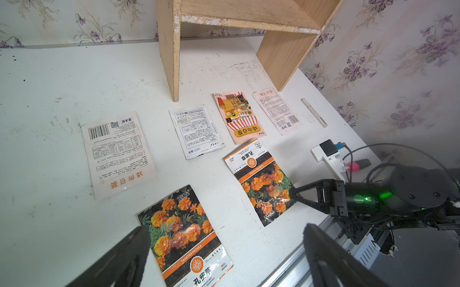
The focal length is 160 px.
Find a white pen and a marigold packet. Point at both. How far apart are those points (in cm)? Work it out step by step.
White pen: pixel (304, 101), depth ≈ 62.1 cm
Marigold packet: pixel (266, 183), depth ≈ 41.5 cm
Offset across the image ≈ 31.7 cm
Depth offset = 62.1 − 41.5 = 20.6 cm
Distance = √(offset across the image² + depth offset²) = √(31.7² + 20.6²) = 37.8 cm
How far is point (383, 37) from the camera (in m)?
0.56
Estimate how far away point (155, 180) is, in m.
0.35
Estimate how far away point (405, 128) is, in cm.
57.2
